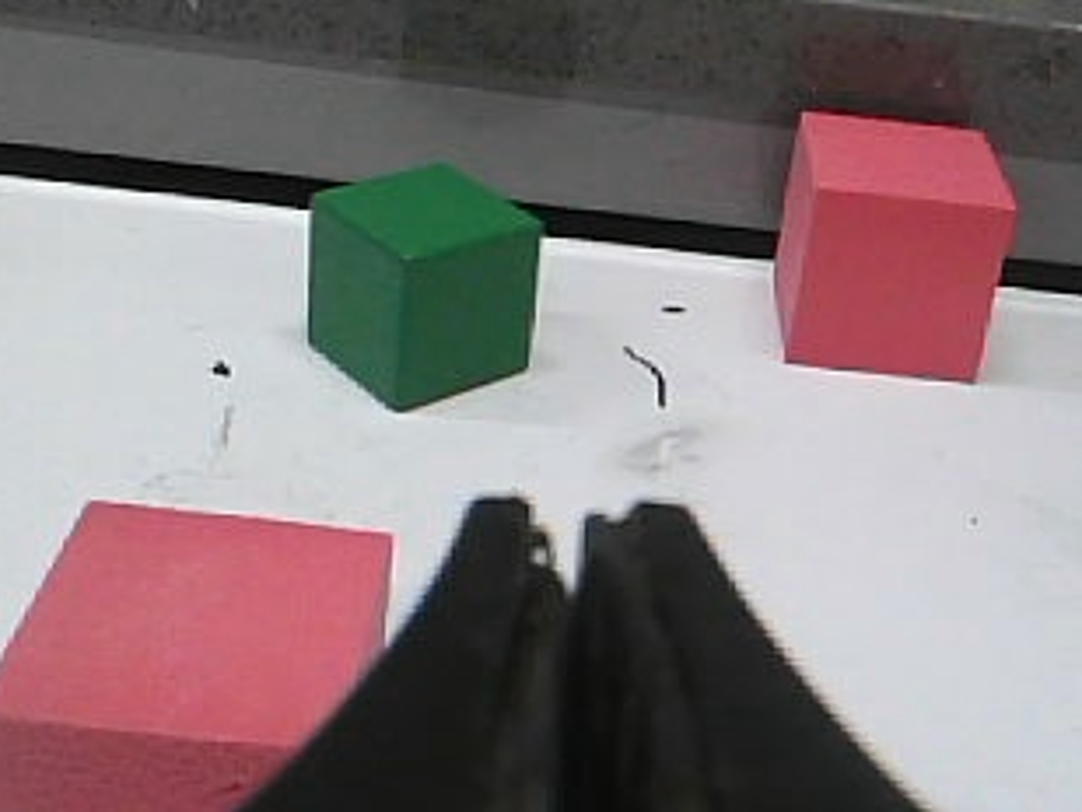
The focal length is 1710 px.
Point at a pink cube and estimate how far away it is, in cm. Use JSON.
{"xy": [894, 208], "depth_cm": 50.1}
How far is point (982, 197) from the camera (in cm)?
50.6
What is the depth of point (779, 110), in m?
0.568
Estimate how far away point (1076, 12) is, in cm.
56.8
